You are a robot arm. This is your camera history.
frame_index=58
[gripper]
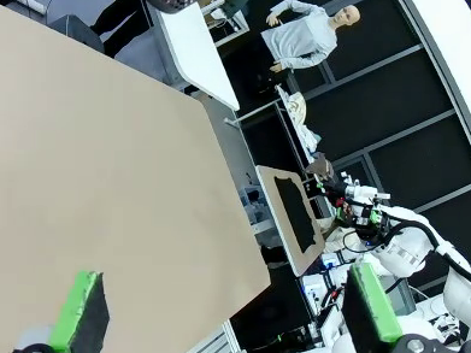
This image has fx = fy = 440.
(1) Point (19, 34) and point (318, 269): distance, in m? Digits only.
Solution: 2.26
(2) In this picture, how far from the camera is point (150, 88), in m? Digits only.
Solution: 1.00
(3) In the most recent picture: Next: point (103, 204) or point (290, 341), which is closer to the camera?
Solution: point (103, 204)
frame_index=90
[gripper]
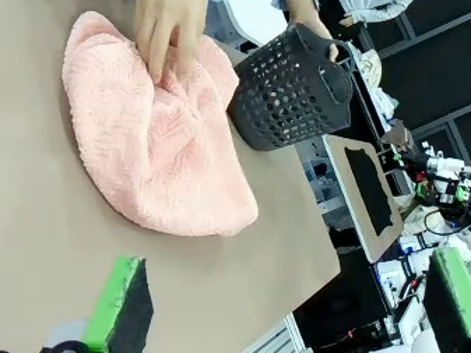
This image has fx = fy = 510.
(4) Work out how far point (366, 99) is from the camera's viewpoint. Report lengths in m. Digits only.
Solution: 4.62
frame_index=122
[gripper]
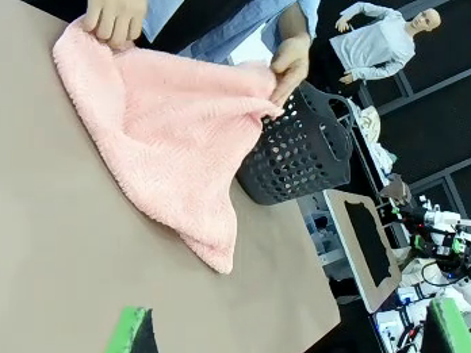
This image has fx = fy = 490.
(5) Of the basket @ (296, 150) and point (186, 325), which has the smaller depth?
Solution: point (186, 325)
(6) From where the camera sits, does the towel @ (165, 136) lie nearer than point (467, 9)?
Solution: Yes.
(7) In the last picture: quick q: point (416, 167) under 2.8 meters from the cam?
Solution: No.
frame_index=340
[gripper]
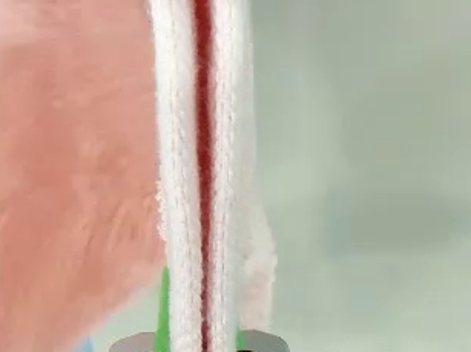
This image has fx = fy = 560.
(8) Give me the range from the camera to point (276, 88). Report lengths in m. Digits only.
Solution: 0.47
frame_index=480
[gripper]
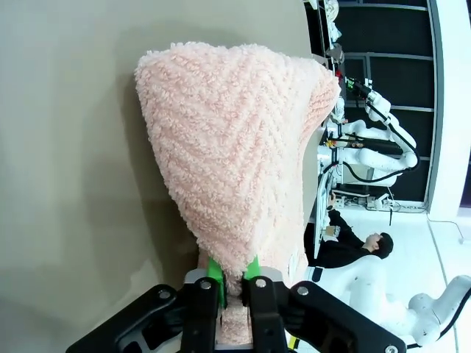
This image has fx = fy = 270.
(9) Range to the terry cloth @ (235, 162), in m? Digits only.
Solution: 0.11
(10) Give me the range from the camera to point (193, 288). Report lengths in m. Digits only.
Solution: 0.11
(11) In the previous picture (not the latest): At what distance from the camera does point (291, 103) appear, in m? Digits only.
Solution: 0.48
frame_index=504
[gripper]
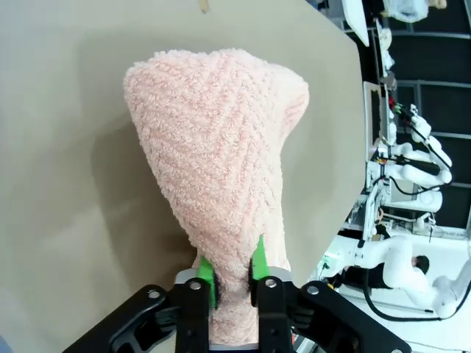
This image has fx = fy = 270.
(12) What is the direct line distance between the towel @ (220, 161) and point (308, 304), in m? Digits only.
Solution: 0.07
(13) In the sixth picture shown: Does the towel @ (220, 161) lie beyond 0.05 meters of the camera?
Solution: Yes.
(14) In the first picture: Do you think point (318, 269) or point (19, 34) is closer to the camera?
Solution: point (19, 34)
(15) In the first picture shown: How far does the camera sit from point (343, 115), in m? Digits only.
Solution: 5.13
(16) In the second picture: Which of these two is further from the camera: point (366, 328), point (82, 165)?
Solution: point (366, 328)
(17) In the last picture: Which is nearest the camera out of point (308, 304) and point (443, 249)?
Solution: point (308, 304)
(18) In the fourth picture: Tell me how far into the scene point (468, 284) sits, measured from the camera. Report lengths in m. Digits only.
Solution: 0.49
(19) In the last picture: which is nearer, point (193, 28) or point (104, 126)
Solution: point (104, 126)
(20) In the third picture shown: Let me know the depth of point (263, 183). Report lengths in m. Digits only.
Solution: 0.99
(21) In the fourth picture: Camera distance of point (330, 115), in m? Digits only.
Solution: 0.47
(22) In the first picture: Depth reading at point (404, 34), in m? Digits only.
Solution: 4.84
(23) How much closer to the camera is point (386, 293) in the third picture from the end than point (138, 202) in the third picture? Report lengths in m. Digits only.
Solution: 0.15
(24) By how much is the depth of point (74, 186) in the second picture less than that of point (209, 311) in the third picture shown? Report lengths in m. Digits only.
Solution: 0.16
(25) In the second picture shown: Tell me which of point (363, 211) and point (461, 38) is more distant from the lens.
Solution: point (461, 38)
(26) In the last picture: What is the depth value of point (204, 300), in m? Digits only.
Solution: 0.10
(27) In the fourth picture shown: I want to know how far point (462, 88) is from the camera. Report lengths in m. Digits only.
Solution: 0.44
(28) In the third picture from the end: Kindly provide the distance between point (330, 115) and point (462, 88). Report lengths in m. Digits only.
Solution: 0.12
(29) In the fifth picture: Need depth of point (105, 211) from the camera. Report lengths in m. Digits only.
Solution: 0.12
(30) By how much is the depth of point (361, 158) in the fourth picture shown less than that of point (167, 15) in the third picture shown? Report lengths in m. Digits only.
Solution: 0.25
